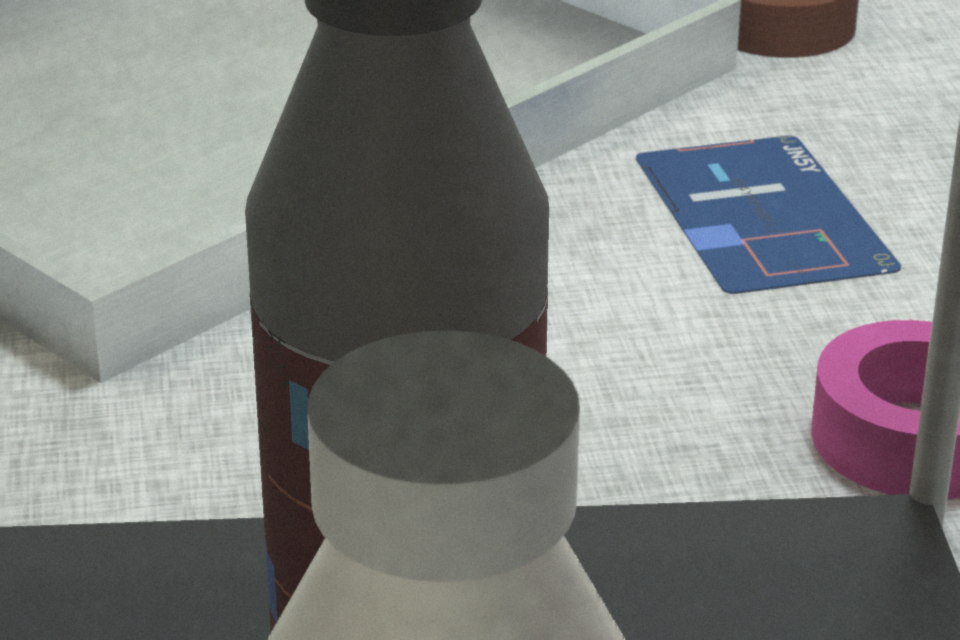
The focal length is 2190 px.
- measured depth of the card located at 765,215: 65 cm.
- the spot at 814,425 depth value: 55 cm.
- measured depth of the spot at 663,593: 49 cm.
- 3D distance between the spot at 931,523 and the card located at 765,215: 16 cm.
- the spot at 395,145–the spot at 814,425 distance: 22 cm.
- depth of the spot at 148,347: 58 cm.
